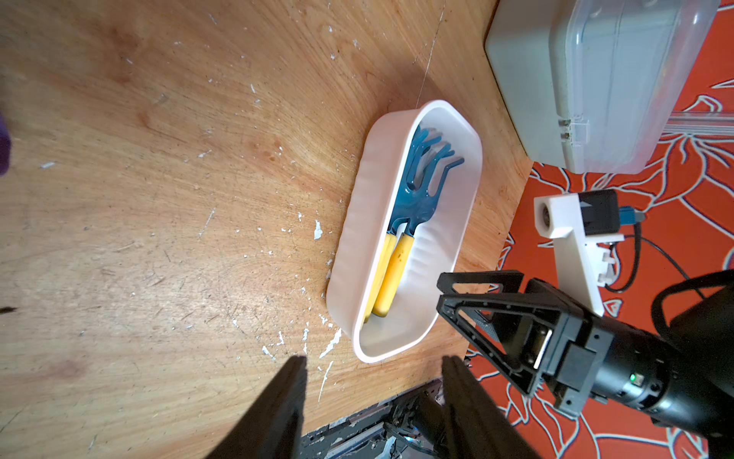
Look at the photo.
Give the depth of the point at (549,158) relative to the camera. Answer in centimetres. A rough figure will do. Around 59 centimetres
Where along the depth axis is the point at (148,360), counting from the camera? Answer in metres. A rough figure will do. Around 0.18 metres
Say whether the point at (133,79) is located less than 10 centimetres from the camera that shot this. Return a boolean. False
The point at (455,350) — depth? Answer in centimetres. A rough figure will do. Around 65 centimetres
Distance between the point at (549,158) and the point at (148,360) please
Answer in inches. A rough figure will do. Around 29 inches
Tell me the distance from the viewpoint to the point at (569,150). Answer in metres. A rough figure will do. Around 0.51 metres
